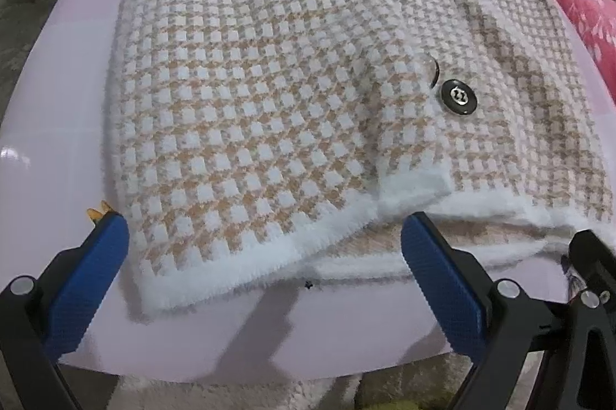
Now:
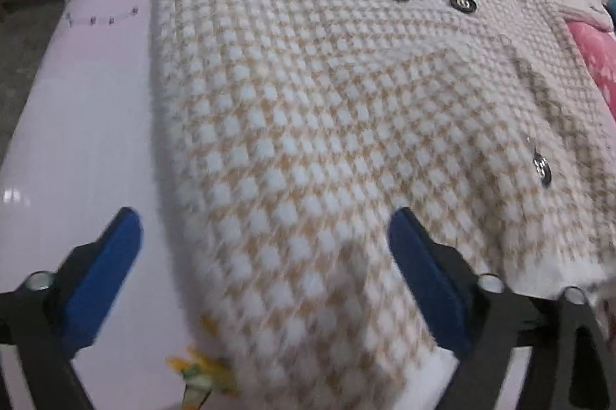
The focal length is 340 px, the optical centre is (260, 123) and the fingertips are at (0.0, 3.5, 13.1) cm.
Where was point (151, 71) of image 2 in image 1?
[117, 23]
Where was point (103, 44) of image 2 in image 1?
[88, 7]
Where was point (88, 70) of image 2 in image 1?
[75, 24]
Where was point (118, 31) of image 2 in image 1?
out of view
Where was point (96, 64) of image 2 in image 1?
[81, 20]
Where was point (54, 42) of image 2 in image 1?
[54, 11]
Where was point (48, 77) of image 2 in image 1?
[44, 40]
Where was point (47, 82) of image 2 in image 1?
[43, 44]
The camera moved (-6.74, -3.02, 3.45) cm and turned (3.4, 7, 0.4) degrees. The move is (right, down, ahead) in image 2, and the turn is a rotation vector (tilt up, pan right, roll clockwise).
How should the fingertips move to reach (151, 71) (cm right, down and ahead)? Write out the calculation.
Same point in image 1: (117, 23)
Lens distortion: too large to triangulate
Estimated depth ≈ 16.6 cm
Right of the camera ≈ -5.6 cm
Down from the camera ≈ -2.7 cm
Offset = (right, down, depth) - fingertips = (-5.6, -2.7, 16.6) - (0.0, 3.5, 13.1) = (-5.6, -6.2, 3.5) cm
Between the fingers? no
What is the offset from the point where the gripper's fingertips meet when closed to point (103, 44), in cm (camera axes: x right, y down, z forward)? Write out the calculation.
Same point in image 1: (88, 7)
Lens distortion: too large to triangulate
Estimated depth ≈ 16.9 cm
Right of the camera ≈ -8.6 cm
Down from the camera ≈ -4.4 cm
Offset = (right, down, depth) - fingertips = (-8.6, -4.4, 16.9) - (0.0, 3.5, 13.1) = (-8.6, -7.9, 3.8) cm
Between the fingers? no
